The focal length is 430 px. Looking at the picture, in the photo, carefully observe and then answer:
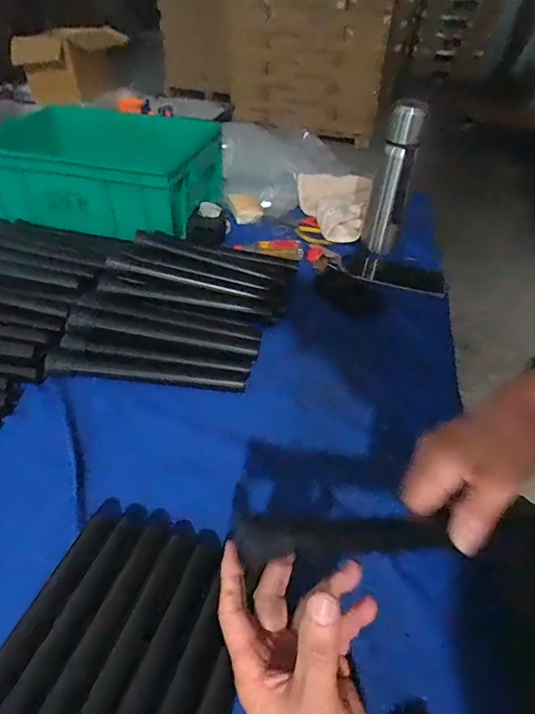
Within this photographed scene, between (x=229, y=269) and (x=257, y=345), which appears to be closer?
(x=257, y=345)

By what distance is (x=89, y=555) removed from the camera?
0.392m

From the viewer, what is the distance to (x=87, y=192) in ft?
2.510

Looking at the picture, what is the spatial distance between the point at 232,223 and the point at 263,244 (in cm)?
13.7

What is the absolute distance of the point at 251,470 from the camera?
1.501 ft

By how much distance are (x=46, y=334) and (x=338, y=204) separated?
2.002 ft

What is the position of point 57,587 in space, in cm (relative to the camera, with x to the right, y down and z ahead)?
(-18.0, 19.8, 37.1)

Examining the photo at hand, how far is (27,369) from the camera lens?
0.541 m

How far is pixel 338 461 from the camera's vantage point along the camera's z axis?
0.470 meters

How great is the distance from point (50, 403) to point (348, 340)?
40.8 cm

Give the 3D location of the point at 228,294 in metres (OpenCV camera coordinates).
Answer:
(-0.056, -0.091, 0.627)

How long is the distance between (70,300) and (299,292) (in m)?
0.334

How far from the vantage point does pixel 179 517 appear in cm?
42.3

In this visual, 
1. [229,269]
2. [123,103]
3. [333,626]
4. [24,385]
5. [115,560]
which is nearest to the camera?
[333,626]

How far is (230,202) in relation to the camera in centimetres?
89.7

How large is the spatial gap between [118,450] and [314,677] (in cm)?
30.4

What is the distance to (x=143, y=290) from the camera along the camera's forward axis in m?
0.615

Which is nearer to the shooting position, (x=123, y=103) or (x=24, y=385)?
(x=24, y=385)

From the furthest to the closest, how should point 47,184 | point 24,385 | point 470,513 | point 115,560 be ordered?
point 47,184 → point 24,385 → point 115,560 → point 470,513

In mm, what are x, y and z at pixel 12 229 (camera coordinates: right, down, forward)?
(-411, -205, 696)

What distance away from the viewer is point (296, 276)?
2.274 feet

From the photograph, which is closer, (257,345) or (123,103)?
(257,345)

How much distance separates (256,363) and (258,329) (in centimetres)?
6.0
